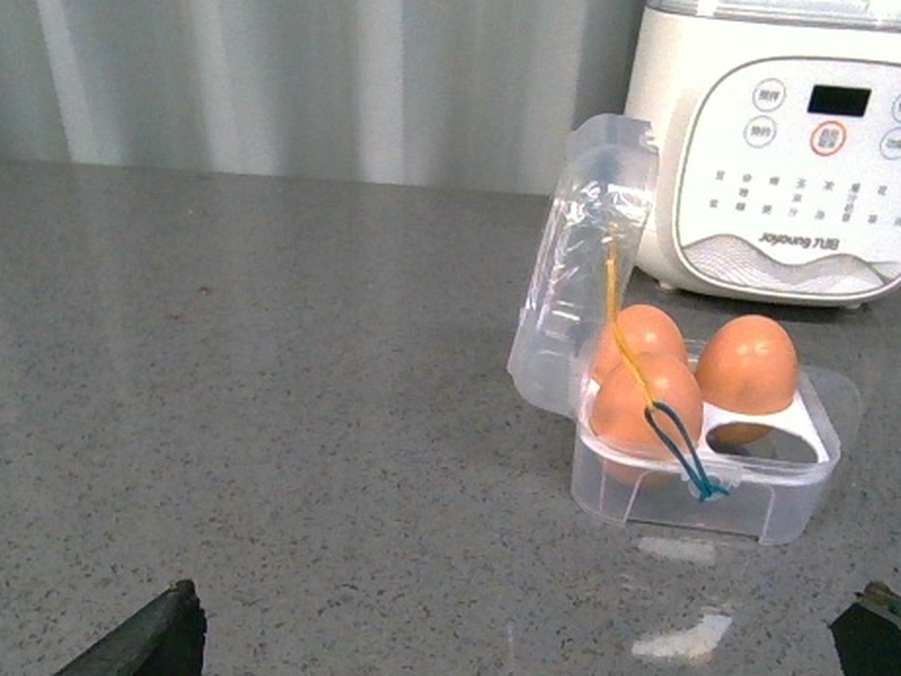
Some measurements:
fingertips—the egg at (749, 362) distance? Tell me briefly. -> Around 26.4 centimeters to the egg at (749, 362).
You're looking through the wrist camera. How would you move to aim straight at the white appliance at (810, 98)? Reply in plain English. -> 19.3 centimeters to the right and 2.2 centimeters up in the gripper's frame.
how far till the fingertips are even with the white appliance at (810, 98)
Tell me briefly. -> 39.6 centimeters along the approach axis.
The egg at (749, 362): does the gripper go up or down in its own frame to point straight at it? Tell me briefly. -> The gripper should go down.
